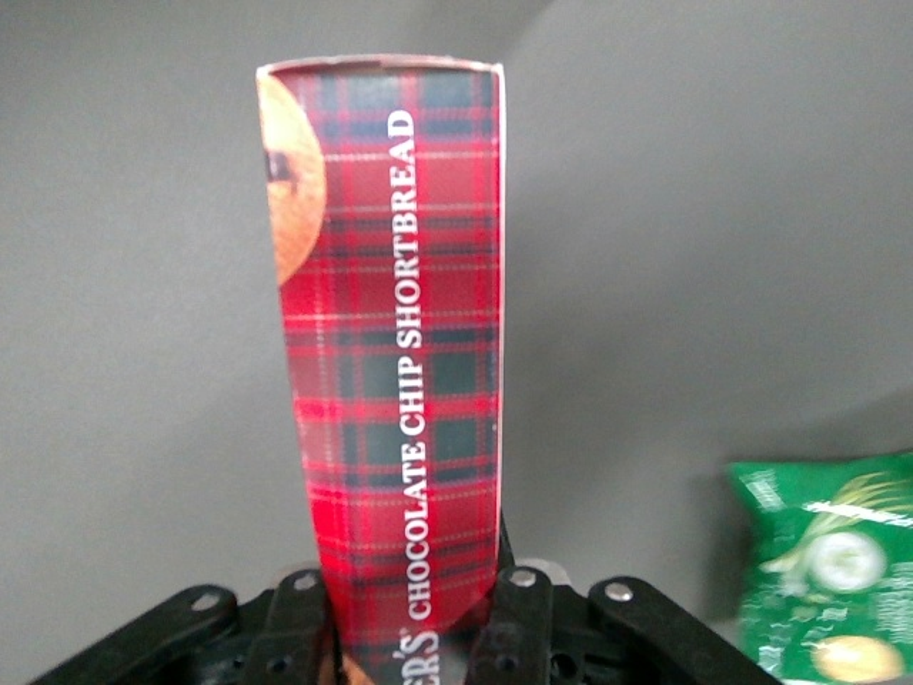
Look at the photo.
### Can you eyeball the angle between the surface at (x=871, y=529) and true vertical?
63 deg

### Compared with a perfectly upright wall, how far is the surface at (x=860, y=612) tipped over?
71 deg

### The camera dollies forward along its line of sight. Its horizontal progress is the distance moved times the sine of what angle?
10 deg

